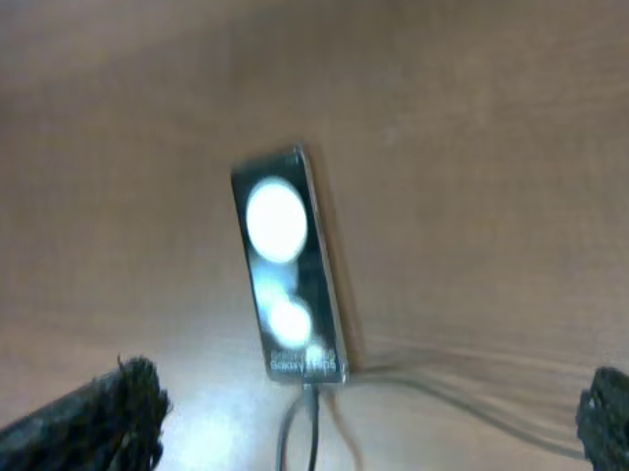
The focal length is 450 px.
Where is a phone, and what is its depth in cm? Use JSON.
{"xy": [273, 186], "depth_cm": 33.0}
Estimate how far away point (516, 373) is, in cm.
26.9
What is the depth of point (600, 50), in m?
0.232
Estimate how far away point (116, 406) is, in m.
0.079
